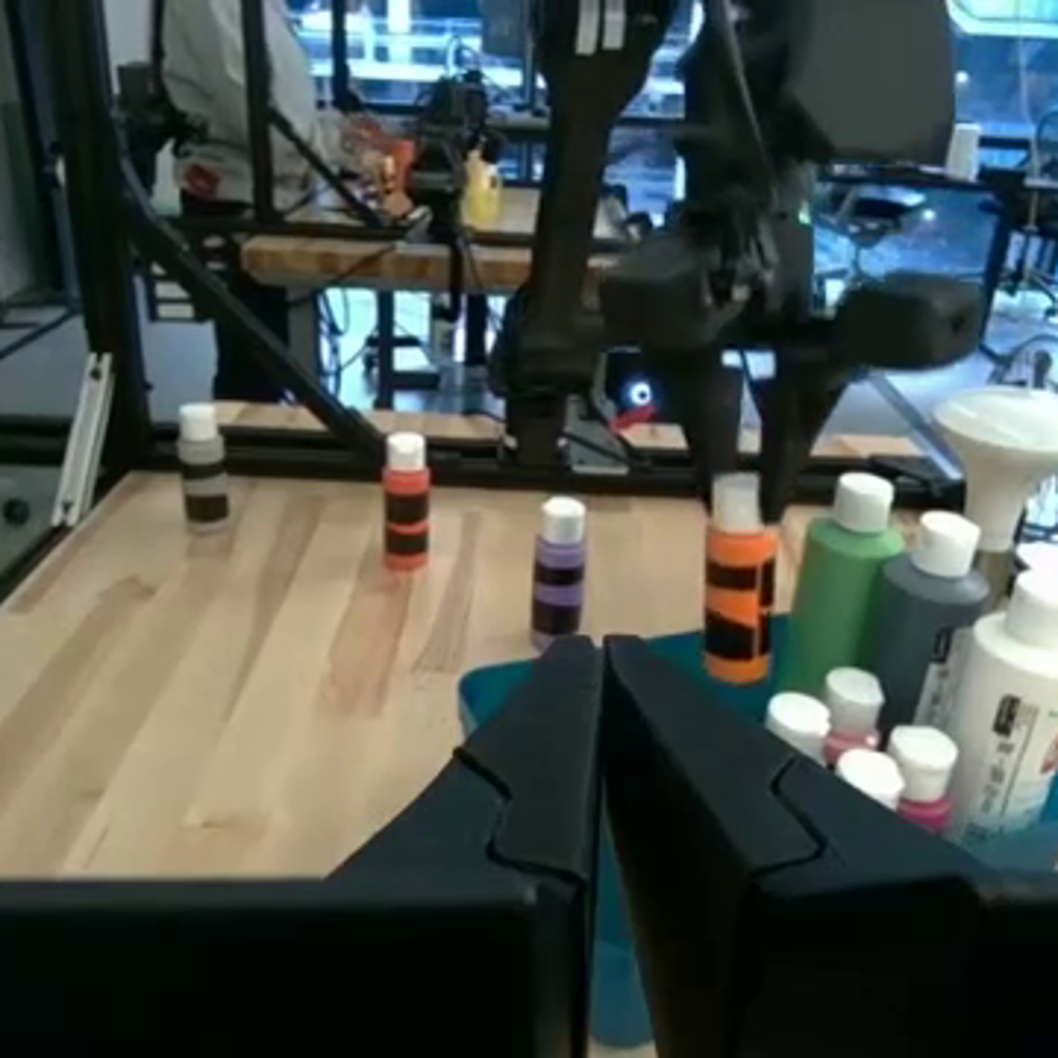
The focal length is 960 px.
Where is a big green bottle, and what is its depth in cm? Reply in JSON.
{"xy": [856, 542], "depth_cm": 48.0}
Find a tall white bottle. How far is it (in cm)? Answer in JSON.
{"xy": [1033, 656], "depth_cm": 39.4}
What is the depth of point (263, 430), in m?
0.887
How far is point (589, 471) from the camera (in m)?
0.845
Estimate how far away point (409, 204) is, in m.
1.784
